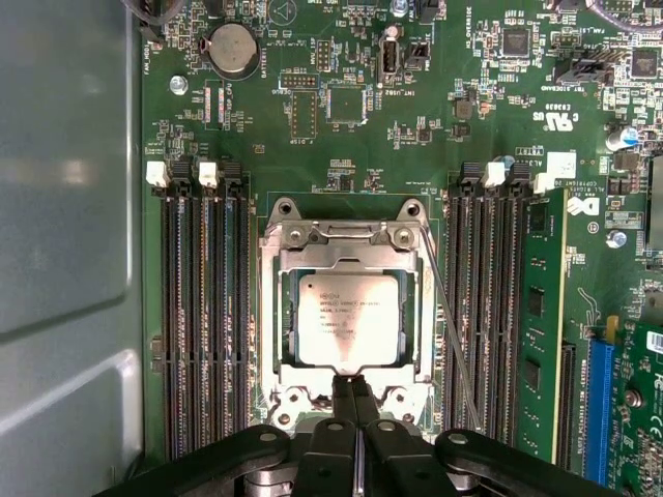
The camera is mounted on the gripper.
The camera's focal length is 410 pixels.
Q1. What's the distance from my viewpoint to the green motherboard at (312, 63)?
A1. It's about 17.9 centimetres away.

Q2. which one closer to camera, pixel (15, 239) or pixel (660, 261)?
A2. Pixel (15, 239) is nearer the lens.

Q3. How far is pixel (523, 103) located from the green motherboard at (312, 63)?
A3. Estimated: 9.6 centimetres.

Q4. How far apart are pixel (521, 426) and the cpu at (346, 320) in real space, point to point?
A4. ~9.1 centimetres

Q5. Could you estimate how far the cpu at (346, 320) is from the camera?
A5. About 17.7 centimetres.

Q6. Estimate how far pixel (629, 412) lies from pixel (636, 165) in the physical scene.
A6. I get 10.7 centimetres.

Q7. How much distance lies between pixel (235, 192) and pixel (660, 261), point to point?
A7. Roughly 19.5 centimetres in a straight line.

